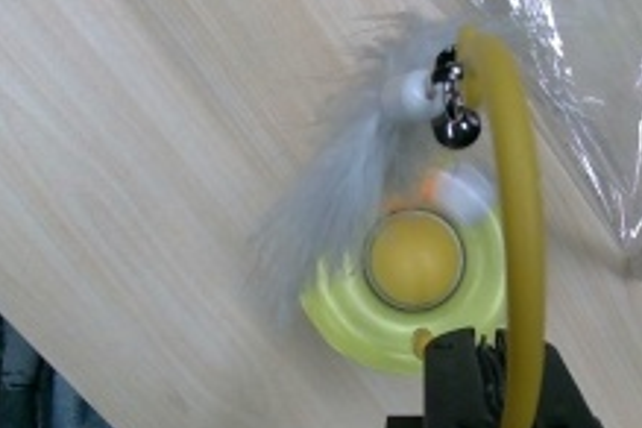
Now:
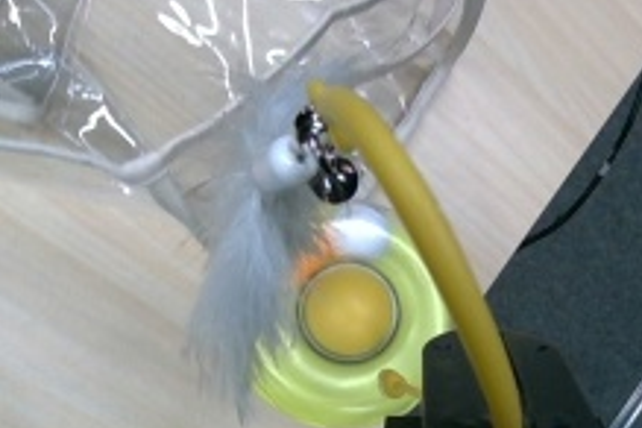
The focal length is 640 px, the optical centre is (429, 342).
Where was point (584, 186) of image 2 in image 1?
out of view
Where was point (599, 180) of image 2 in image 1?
out of view
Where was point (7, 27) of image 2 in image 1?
out of view
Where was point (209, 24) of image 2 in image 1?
out of view
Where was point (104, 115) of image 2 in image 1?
out of view
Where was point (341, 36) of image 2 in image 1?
out of view
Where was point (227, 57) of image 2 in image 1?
out of view
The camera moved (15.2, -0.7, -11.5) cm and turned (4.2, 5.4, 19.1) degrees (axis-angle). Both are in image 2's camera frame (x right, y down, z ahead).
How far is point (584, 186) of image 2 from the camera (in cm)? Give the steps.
Same point in image 1: out of view, so can't triangulate
Depth: about 119.5 cm
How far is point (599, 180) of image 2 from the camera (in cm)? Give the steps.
Same point in image 1: out of view, so can't triangulate
Depth: about 120.1 cm
